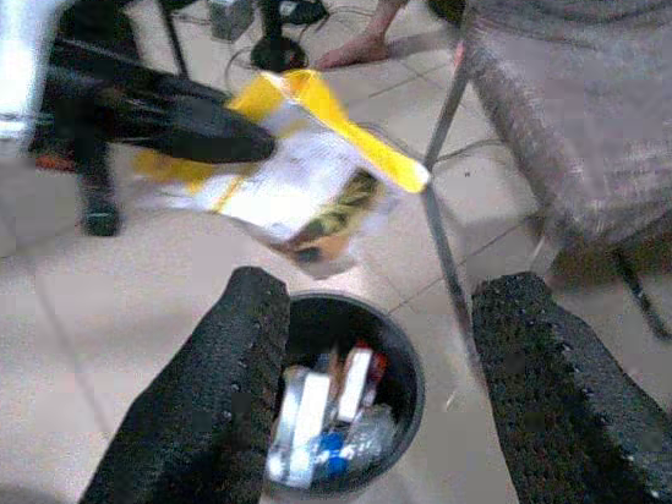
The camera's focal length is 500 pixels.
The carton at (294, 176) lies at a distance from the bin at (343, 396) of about 43 centimetres.
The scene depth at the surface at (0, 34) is 17 centimetres.
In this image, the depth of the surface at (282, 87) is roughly 24 centimetres.
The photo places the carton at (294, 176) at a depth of 27 centimetres.
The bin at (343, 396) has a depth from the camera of 63 centimetres.
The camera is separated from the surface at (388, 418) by 65 centimetres.
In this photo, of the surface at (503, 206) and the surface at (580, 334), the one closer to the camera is the surface at (580, 334).
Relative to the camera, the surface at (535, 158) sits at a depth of 59 centimetres.
